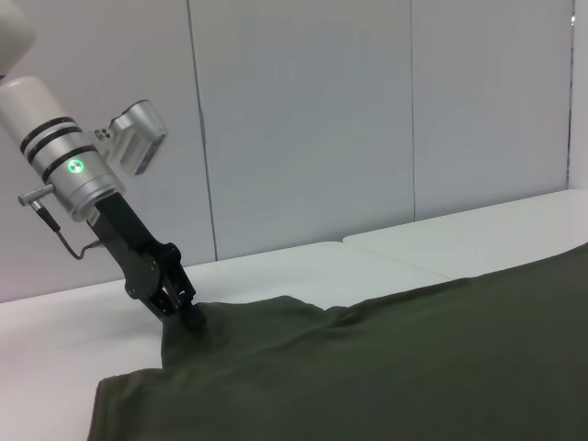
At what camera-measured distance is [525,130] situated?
3.653ft

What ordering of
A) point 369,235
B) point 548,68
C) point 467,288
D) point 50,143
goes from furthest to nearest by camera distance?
point 548,68 > point 369,235 > point 467,288 > point 50,143

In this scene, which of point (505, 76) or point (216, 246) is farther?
point (505, 76)

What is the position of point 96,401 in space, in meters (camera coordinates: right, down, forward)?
(-0.157, 0.138, 0.434)

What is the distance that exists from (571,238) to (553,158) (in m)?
0.392

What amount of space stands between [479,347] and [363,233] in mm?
477

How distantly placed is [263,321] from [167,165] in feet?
1.033

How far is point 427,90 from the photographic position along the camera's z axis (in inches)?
38.68

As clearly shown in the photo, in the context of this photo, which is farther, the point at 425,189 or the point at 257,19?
the point at 425,189

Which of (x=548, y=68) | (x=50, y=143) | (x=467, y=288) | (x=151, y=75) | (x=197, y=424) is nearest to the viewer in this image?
(x=197, y=424)

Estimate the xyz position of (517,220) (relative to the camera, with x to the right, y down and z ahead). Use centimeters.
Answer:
(37.4, -0.2, 96.1)

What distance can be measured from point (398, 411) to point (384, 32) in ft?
2.259

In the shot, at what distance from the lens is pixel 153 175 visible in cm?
78.7

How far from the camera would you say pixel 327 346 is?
0.508 m

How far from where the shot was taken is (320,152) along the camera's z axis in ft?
2.966

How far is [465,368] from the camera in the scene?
0.455 m

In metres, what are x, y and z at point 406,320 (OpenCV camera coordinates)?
(0.108, 0.099, 0.561)

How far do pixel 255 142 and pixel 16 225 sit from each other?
0.345 m

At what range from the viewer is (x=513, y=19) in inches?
41.07

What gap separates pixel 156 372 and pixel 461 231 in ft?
1.990

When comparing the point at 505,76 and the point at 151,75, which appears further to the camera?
the point at 505,76

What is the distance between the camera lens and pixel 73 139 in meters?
0.536

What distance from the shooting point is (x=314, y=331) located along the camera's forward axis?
21.17 inches
